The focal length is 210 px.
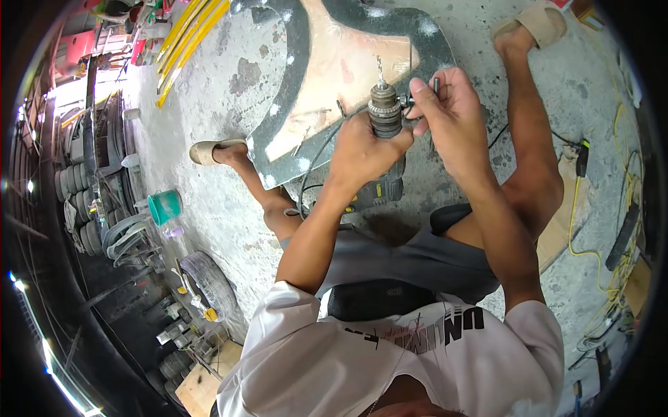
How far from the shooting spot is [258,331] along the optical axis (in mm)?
263

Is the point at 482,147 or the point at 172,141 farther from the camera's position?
the point at 172,141

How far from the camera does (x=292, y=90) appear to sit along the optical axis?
19.72 inches

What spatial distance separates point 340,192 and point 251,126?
2.416ft

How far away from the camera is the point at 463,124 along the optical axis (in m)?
0.170

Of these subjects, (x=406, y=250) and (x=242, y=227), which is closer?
(x=406, y=250)

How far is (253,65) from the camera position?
0.727m

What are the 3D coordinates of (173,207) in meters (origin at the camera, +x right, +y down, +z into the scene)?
(-1.229, 0.011, 1.320)

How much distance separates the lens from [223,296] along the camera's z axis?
127.7 centimetres

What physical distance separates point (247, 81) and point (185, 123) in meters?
0.642

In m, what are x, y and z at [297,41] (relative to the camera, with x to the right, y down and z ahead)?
(-0.094, -0.444, 0.445)

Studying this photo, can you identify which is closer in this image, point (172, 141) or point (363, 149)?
point (363, 149)

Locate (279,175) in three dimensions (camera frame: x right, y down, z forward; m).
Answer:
(-0.157, -0.089, 0.610)

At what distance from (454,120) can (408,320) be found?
1.020ft

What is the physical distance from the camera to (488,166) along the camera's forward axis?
176 mm

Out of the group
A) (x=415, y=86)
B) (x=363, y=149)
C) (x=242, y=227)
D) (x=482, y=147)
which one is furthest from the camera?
(x=242, y=227)

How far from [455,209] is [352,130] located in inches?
12.56

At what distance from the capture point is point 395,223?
704 mm

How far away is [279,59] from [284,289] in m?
0.803

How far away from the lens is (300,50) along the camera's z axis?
0.452m

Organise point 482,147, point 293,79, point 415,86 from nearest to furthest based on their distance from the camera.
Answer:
1. point 482,147
2. point 415,86
3. point 293,79

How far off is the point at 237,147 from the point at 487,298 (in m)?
1.156

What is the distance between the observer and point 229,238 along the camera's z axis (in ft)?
3.848
